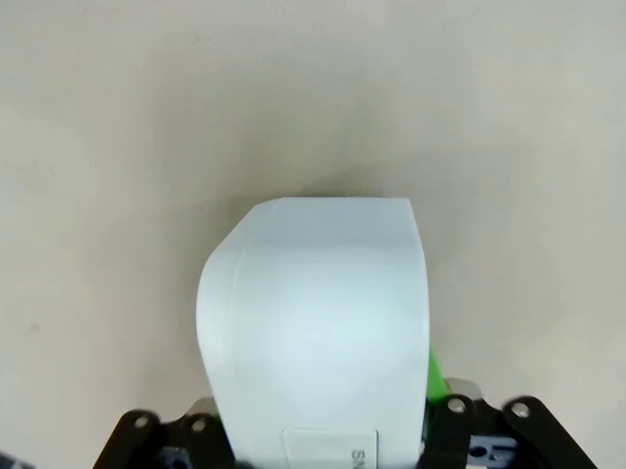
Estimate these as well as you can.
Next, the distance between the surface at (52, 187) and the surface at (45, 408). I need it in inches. The surface at (52, 187) and the surface at (45, 408) are 5.2 in apart.
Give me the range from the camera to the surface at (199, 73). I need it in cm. The distance between the lens and the surface at (199, 73) is 13.1 cm.
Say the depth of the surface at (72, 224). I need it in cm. From the lens, the surface at (72, 224) is about 14.7 cm away.
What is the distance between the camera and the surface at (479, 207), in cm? The surface at (479, 207) appears at a camera distance of 15.6 cm.
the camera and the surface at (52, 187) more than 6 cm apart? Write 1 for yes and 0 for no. 1
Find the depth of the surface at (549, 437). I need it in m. The estimated depth of the surface at (549, 437) from the camera is 0.081 m.
